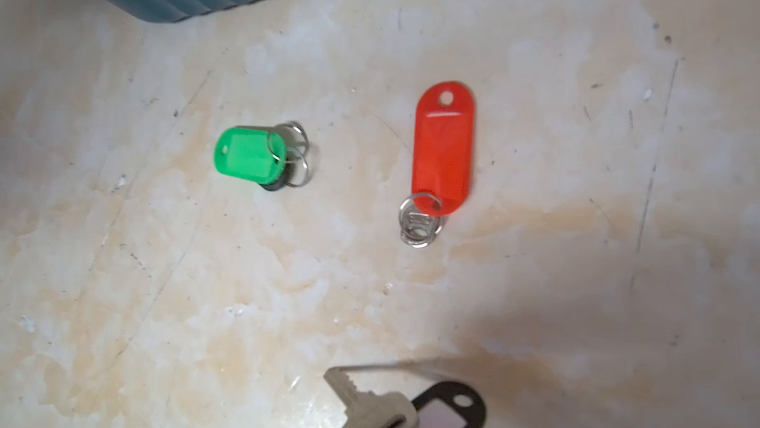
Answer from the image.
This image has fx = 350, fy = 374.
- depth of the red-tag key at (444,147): 13 cm
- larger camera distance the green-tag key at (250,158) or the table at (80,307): The table
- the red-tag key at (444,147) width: 2 cm
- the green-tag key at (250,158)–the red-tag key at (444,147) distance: 9 cm
